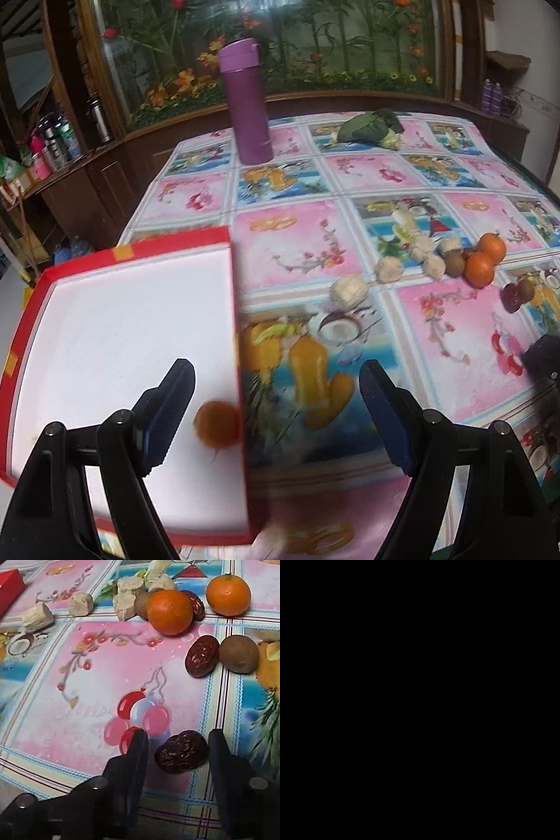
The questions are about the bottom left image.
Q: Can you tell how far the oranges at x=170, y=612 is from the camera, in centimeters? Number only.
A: 16.4
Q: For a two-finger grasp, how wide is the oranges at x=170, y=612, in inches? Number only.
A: 1.3
